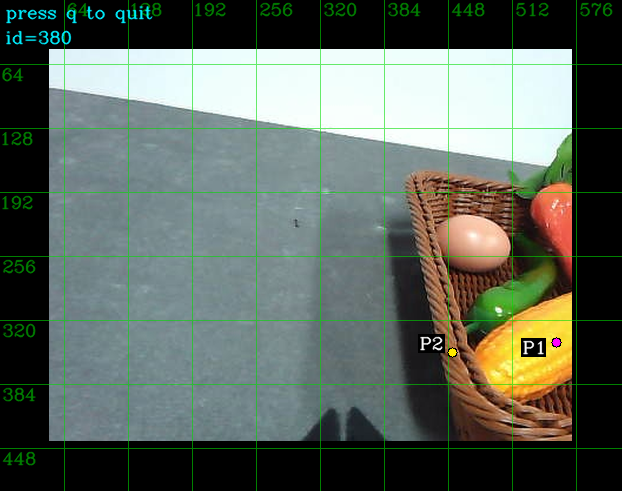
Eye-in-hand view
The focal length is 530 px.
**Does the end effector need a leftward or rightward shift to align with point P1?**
right

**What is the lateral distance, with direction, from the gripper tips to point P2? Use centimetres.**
right: 4.9

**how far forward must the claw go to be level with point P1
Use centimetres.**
15.9

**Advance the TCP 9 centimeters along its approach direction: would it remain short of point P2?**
yes

